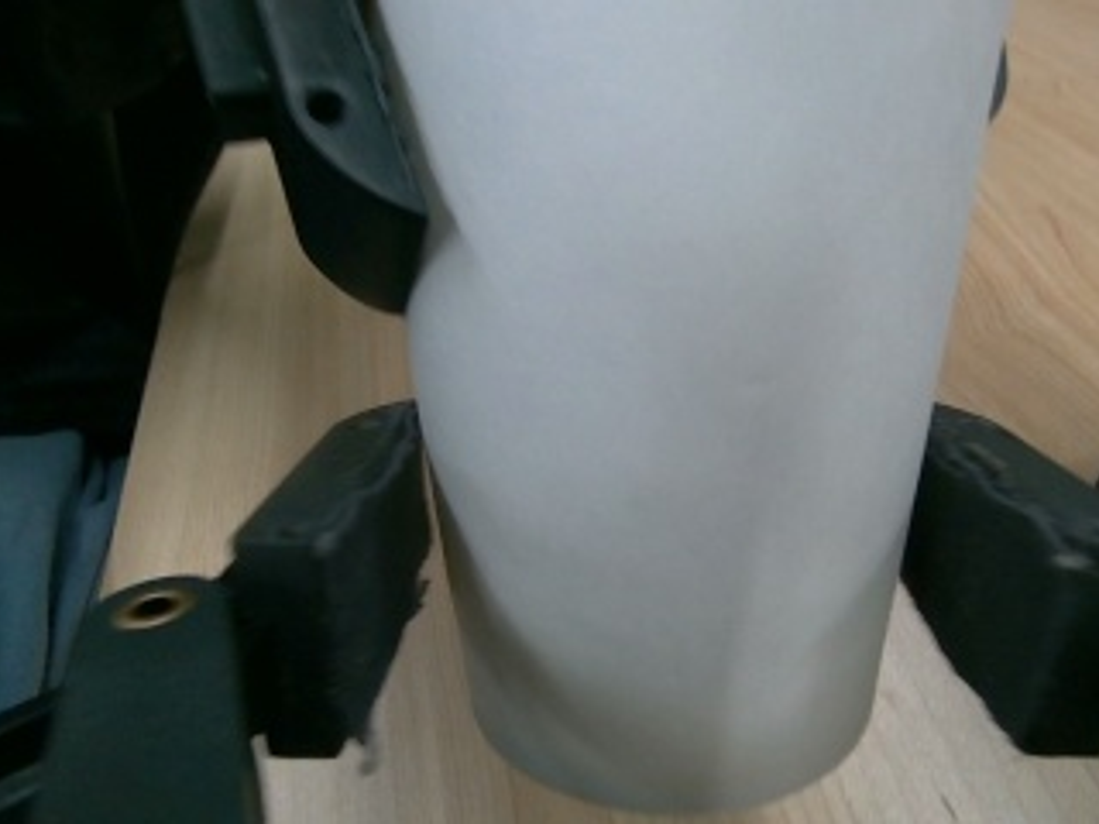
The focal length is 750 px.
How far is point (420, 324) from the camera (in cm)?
7.2
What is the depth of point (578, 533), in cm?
7.0
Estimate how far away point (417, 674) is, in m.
0.196
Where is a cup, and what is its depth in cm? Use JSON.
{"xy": [678, 396], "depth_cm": 6.2}
